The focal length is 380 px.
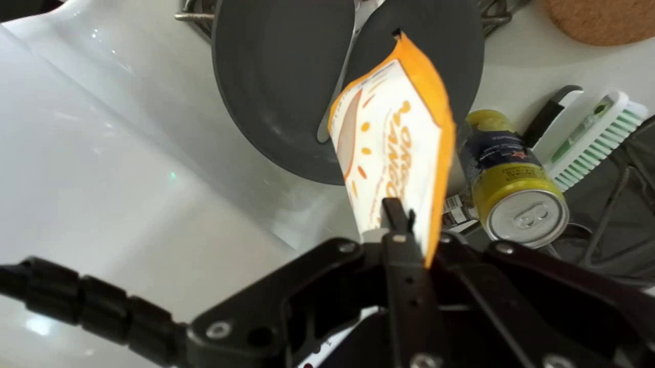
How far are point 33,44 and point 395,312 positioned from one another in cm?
37.4

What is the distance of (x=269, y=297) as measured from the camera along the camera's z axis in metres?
0.096

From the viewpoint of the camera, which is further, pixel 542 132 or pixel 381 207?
pixel 542 132

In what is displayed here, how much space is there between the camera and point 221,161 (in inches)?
16.49

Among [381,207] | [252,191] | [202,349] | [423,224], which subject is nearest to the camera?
[202,349]

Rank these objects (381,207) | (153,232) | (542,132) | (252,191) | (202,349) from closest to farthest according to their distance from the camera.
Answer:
(202,349) < (381,207) < (153,232) < (542,132) < (252,191)

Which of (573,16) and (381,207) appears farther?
(573,16)

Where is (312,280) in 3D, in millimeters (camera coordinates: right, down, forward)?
(-5, 26, 103)

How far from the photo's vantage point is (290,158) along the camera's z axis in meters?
0.343

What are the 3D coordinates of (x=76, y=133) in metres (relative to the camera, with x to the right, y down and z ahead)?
(-0.171, -0.035, 0.254)

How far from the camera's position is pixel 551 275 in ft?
0.351

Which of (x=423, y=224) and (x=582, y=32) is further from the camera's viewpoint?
(x=582, y=32)

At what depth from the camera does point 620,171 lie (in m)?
0.385

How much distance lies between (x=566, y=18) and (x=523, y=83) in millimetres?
65

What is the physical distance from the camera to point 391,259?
0.360 feet

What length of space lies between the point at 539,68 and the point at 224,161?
32.7cm

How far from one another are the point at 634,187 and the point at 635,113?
0.113 m

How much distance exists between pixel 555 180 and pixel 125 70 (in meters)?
0.434

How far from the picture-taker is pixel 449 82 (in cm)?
29.0

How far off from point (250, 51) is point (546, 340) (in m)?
0.289

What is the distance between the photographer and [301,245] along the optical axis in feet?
1.479

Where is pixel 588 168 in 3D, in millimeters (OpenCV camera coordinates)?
(241, -16, 351)

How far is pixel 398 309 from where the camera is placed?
0.280ft
